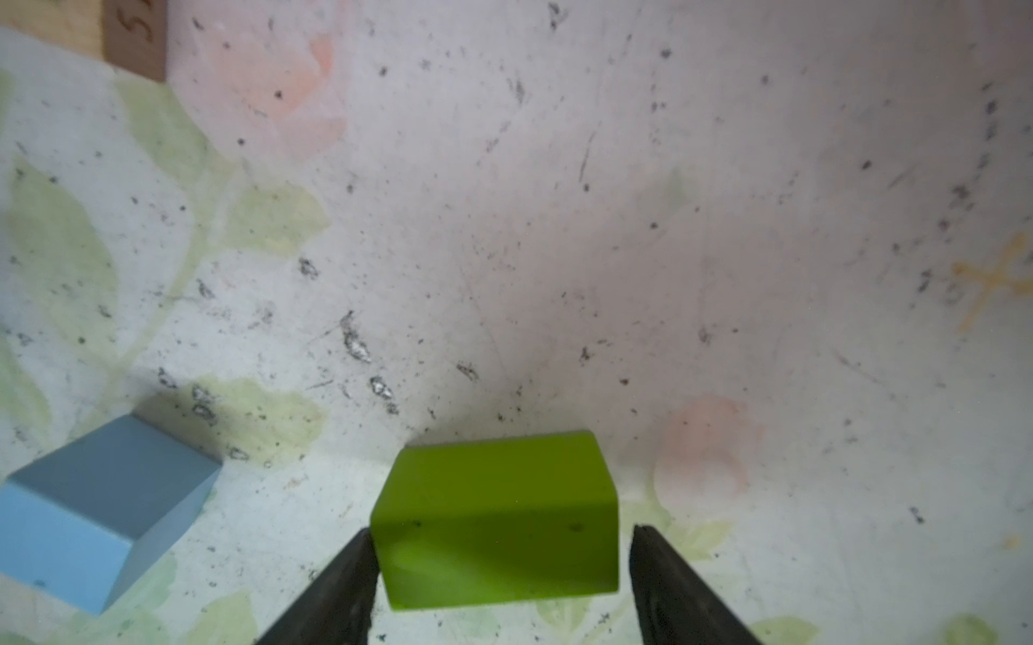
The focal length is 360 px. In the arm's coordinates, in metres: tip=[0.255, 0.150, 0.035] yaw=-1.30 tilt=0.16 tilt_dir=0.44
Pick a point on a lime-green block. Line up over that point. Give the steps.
Lime-green block: at (493, 522)
Where the gripper would land: (501, 549)
Gap right in the image ≈ -0.003 m
Gap up in the image ≈ 0.012 m
Image right, in the arm's axes = (cos(yaw), sin(yaw)) = (cos(-1.30), sin(-1.30)) = (0.267, -0.964)
Image up, in the arm's axes = (-sin(yaw), cos(yaw)) = (0.964, 0.267)
Move = gap right * image right + gap up * image up = -0.003 * (0.267, -0.964) + 0.012 * (0.964, 0.267) = (0.011, 0.006) m
Target = tip + move = (0.255, 0.150) + (0.011, 0.006) = (0.266, 0.156) m
Distance to move = sqrt(0.011^2 + 0.006^2) = 0.013 m
Already lined up (within 0.02 m)? 0.013 < 0.02, so yes
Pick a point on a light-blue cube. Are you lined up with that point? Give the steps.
Light-blue cube: at (98, 507)
Where the gripper would land: (501, 549)
Gap right in the image ≈ -0.100 m
Gap up in the image ≈ 0.014 m
Image right, in the arm's axes = (cos(yaw), sin(yaw)) = (cos(-1.30), sin(-1.30)) = (0.267, -0.964)
Image up, in the arm's axes = (-sin(yaw), cos(yaw)) = (0.964, 0.267)
Move = gap right * image right + gap up * image up = -0.100 * (0.267, -0.964) + 0.014 * (0.964, 0.267) = (-0.013, 0.100) m
Target = tip + move = (0.255, 0.150) + (-0.013, 0.100) = (0.242, 0.250) m
Distance to move = sqrt((-0.013)^2 + 0.100^2) = 0.101 m
Lined up (within 0.02 m)? 0.101 >= 0.02, so no
